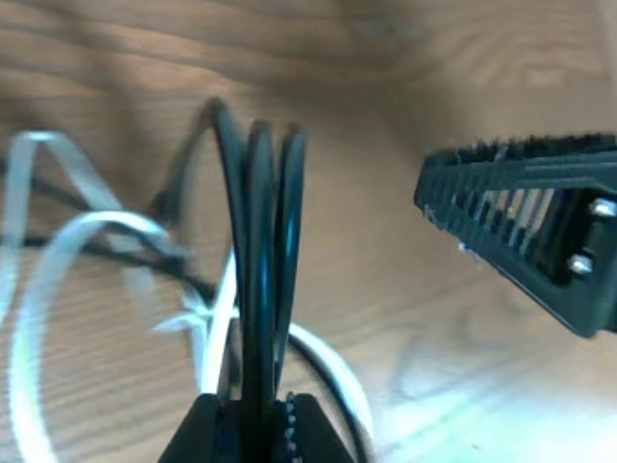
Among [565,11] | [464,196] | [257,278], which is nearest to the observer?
[257,278]

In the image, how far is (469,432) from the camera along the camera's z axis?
46.2 cm

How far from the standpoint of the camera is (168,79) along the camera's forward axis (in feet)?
0.949

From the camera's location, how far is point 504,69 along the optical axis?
56.5 cm

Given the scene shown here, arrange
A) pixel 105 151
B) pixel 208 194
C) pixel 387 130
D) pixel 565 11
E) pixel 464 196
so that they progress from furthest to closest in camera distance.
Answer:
pixel 565 11
pixel 387 130
pixel 208 194
pixel 105 151
pixel 464 196

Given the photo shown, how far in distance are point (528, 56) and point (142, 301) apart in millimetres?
505

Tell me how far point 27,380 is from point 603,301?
224 millimetres

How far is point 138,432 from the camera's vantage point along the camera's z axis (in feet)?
0.857

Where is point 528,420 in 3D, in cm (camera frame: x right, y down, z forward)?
(19.8, 17.2, 53.5)

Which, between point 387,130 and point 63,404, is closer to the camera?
point 63,404

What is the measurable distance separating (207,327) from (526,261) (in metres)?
0.159

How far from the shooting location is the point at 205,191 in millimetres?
300

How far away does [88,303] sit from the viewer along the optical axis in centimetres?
24.9

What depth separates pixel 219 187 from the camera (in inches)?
12.08

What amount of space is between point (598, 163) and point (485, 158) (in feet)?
0.123

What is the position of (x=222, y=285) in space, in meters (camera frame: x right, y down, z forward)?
(-0.047, 0.029, 0.303)

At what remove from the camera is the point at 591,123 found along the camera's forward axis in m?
0.721

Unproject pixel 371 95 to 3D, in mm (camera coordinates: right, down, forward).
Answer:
(44, -98, 411)

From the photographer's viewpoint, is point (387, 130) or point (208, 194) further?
point (387, 130)

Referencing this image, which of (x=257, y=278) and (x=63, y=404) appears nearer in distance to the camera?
(x=257, y=278)

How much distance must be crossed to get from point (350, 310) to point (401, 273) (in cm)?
6.1

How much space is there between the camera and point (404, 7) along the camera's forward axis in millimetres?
452

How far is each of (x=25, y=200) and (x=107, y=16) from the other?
100 mm
